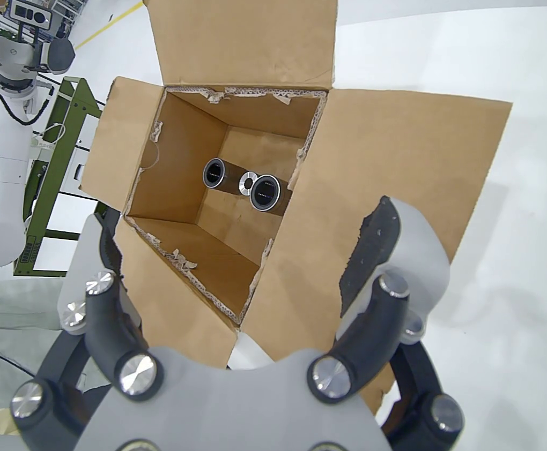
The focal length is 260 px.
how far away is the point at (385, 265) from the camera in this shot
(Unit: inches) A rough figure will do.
3 in.
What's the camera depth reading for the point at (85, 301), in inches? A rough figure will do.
3 in.
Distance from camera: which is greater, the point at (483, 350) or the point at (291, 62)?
The point at (483, 350).
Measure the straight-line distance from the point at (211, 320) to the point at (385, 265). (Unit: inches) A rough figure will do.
9 in.
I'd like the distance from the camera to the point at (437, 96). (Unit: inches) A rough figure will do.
6 in.
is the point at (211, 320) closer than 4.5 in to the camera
No.
